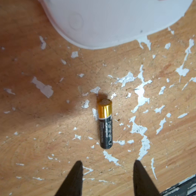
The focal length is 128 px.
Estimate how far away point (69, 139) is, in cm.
13.0
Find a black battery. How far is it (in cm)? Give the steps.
Pixel: (105, 127)
Edges: (104, 98), (105, 149)
Size in pixels = sqrt((105 - 104)^2 + (149 - 98)^2) = 51 px
Real size ≈ 5.0 cm
Distance = focal length * real size / size in pixels = 128 * 5.0 / 51 = 12.5 cm
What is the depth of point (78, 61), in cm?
10.6
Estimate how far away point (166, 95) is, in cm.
14.6
